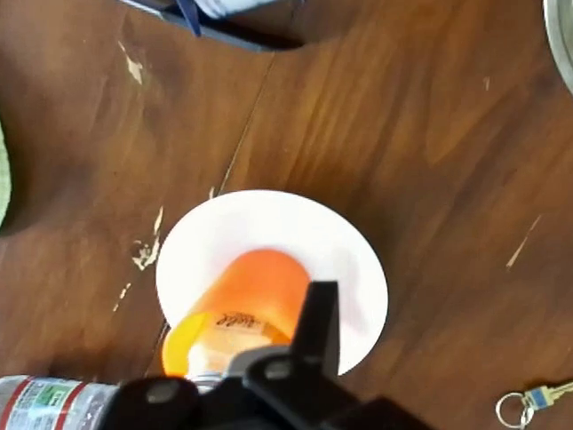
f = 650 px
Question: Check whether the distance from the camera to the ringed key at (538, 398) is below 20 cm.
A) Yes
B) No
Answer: B

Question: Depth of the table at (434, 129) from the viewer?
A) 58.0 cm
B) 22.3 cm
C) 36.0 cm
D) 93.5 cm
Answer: C

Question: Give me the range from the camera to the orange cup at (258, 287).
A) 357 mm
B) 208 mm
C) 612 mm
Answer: A

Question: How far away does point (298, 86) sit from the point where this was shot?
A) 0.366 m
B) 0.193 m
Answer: A

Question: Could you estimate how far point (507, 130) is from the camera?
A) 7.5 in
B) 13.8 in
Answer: B

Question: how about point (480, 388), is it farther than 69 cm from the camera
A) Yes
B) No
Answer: B

